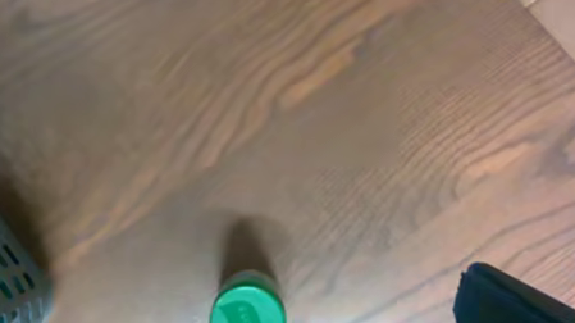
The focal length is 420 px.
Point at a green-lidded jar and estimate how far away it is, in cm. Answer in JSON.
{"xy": [249, 318], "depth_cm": 35.2}
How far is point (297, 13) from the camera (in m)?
0.465
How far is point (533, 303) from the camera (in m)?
0.074
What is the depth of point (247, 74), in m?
0.462
